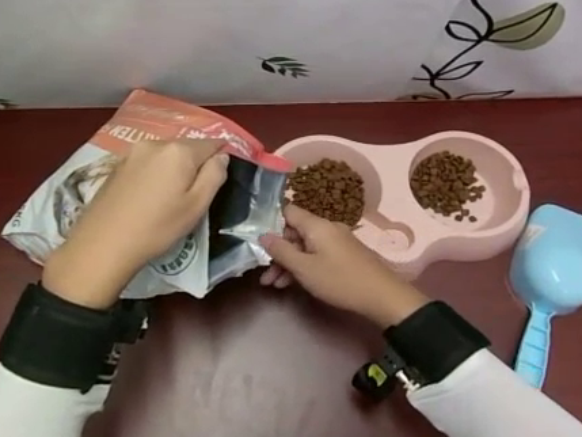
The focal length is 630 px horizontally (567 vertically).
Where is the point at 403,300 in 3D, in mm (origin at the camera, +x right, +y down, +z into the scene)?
(87, 68, 509)

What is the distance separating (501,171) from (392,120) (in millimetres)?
162

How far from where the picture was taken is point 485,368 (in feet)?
1.570

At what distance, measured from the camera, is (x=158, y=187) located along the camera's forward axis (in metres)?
0.414

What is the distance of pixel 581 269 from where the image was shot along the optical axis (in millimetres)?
651

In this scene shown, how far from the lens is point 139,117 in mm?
607

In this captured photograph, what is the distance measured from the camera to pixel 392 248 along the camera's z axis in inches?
26.03

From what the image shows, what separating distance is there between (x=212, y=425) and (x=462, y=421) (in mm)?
242

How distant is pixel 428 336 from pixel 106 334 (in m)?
0.232

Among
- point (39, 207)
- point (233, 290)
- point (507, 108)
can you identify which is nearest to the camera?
point (39, 207)

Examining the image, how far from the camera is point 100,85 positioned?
0.695 meters

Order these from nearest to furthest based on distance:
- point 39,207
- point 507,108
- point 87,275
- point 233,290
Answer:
point 87,275 < point 39,207 < point 233,290 < point 507,108

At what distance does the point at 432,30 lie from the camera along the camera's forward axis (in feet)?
1.986

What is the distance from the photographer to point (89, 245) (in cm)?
40.3

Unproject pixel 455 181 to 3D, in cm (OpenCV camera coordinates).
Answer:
(18.2, -4.6, 70.7)

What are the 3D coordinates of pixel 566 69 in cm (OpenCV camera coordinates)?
(30.7, -18.4, 68.6)

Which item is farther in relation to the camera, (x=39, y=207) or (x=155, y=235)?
(x=39, y=207)

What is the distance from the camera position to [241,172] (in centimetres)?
56.8

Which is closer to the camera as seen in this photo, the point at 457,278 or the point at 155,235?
the point at 155,235

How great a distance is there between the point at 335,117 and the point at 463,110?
0.166 metres

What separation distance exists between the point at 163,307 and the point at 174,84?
270mm

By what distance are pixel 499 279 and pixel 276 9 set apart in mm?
394

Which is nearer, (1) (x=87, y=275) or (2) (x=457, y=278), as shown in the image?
(1) (x=87, y=275)
